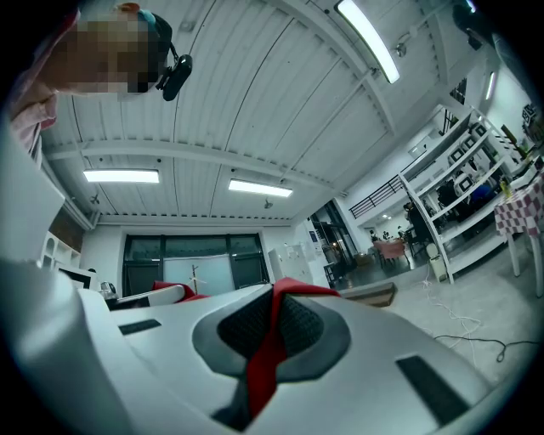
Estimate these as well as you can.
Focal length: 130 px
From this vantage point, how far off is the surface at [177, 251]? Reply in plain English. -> It's 2.72 meters away.
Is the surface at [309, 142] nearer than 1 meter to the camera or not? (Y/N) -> N
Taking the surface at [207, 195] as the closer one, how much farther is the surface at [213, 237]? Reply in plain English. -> The surface at [213, 237] sits 0.94 meters further back.
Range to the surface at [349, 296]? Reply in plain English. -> 2.48 meters from the camera.
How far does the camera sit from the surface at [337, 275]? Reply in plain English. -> It's 4.27 meters away.
